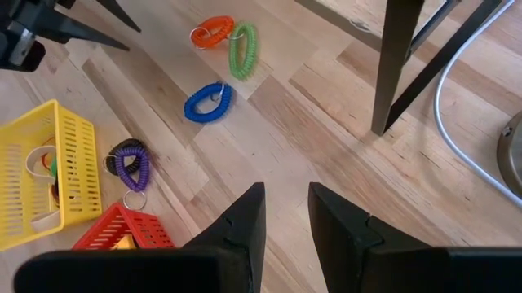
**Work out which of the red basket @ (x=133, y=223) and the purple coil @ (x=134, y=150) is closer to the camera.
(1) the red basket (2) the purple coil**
1

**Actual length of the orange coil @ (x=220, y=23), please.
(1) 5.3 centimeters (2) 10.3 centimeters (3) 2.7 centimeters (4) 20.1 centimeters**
1

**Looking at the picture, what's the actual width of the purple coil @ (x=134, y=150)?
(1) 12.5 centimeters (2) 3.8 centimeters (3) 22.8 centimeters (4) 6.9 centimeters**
2

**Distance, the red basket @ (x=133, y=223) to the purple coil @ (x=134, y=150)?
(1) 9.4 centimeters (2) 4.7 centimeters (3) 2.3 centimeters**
1

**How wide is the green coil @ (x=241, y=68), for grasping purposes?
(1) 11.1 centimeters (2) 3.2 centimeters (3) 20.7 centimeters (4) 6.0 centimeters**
2

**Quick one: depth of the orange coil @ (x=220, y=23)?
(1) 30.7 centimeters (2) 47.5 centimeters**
1

